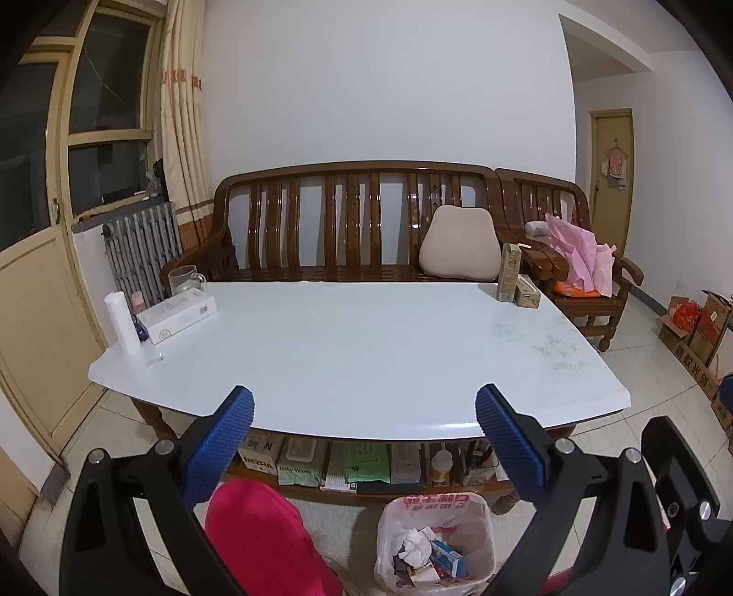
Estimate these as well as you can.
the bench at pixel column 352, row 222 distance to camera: 58.0 in
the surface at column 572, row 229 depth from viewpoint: 39.6 in
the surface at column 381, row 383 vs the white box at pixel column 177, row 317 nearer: the surface at column 381, row 383
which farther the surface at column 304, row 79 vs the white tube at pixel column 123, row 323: the surface at column 304, row 79
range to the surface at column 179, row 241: 48.9 in
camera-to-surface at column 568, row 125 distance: 45.9 in
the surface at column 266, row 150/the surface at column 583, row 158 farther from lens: the surface at column 583, row 158
